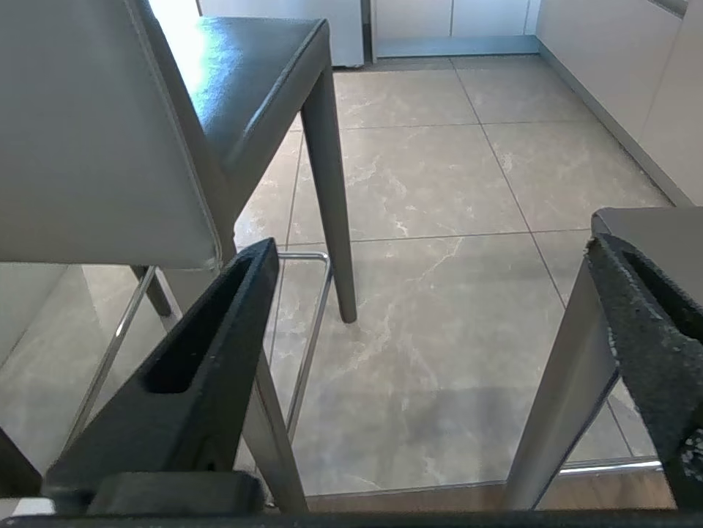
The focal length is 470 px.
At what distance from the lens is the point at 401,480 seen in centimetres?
73.6

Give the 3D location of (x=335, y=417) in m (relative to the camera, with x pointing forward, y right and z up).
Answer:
(0.827, -0.025, -0.268)

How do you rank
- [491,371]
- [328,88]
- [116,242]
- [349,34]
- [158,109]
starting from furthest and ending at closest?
[349,34]
[491,371]
[328,88]
[116,242]
[158,109]

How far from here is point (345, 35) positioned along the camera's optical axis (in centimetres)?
195.6

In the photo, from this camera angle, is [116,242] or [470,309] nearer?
[116,242]

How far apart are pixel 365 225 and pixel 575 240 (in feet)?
1.751

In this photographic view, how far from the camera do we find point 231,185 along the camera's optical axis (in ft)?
1.154

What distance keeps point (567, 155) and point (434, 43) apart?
95.6 centimetres

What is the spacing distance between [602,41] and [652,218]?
1445mm

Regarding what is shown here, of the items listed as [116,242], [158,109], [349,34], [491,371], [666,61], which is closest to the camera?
[158,109]

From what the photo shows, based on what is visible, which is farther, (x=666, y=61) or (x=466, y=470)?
(x=666, y=61)

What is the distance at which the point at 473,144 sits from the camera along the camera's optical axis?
4.957ft

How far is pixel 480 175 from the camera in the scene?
4.503 feet

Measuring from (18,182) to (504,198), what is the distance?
3.851ft

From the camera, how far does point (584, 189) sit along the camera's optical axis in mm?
1278

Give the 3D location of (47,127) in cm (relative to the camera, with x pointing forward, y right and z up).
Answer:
(27.0, -16.4, 7.4)

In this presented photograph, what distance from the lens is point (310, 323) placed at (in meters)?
0.995

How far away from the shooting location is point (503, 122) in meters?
1.611

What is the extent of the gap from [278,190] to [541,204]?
0.745 meters

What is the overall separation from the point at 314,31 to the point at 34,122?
0.400 meters

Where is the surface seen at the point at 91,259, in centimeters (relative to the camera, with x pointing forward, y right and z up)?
(33.8, -17.6, 0.3)

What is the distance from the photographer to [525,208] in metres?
1.236

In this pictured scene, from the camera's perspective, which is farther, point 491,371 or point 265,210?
point 265,210
